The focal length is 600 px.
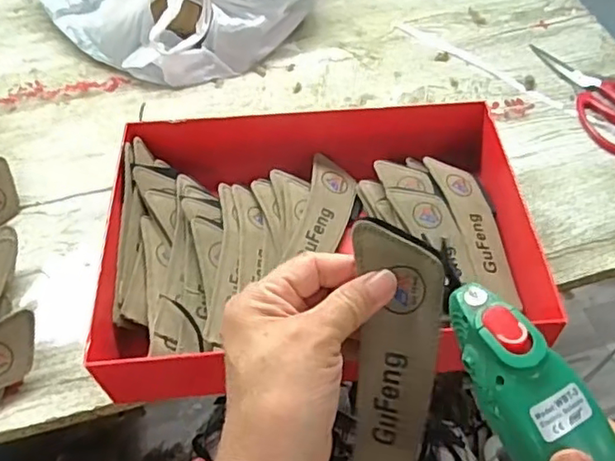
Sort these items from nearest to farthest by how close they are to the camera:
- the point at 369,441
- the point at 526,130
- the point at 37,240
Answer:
the point at 369,441 → the point at 37,240 → the point at 526,130

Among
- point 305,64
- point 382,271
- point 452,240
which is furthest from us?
point 305,64

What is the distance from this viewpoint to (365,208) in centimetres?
54.1

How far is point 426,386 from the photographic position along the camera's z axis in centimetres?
29.8

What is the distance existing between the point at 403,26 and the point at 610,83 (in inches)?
9.86

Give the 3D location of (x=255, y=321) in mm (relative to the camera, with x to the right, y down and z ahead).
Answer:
(-23, 41, 272)

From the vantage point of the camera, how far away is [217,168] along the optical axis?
0.559m

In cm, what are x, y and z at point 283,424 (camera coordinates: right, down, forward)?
(-1.0, 8.0, 24.5)

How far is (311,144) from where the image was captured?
579 millimetres

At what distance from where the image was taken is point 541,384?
246 mm

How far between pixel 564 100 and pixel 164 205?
1.431 feet

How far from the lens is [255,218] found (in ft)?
1.714

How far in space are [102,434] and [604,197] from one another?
78.3 centimetres

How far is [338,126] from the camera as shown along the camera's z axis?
1.893ft

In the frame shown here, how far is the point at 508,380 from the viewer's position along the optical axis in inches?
9.81

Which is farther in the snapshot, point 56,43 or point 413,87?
point 56,43

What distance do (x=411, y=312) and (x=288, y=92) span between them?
0.421 meters

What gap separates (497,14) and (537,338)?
60.5 centimetres

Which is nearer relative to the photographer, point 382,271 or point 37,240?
point 382,271

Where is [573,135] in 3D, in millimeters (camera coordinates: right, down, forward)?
(276, -98, 601)

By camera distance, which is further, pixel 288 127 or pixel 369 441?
pixel 288 127

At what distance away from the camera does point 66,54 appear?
2.359 feet

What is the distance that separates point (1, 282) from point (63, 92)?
11.70 inches
